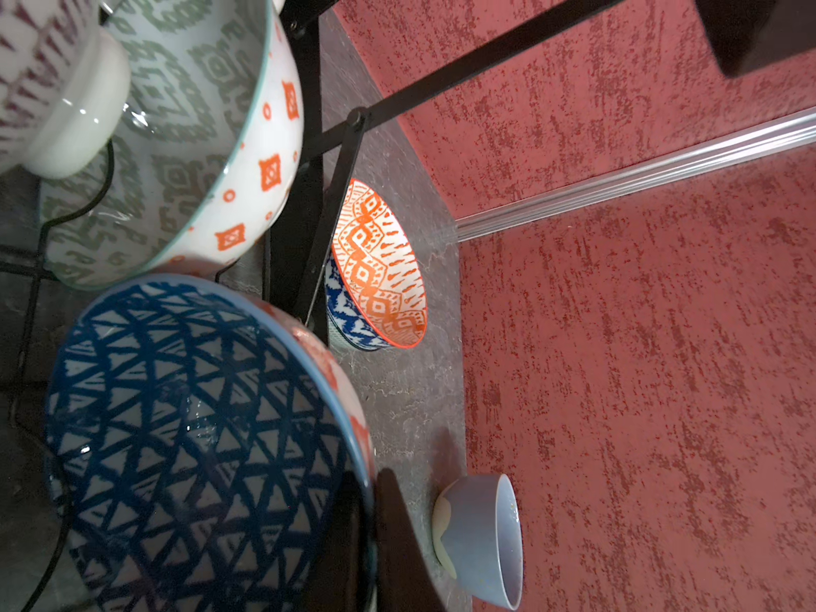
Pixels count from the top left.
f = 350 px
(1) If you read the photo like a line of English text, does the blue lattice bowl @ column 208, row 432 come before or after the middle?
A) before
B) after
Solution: A
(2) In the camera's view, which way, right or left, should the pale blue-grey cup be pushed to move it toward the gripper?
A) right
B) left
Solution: B
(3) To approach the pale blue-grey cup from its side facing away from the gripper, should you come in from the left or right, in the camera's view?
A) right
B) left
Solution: A
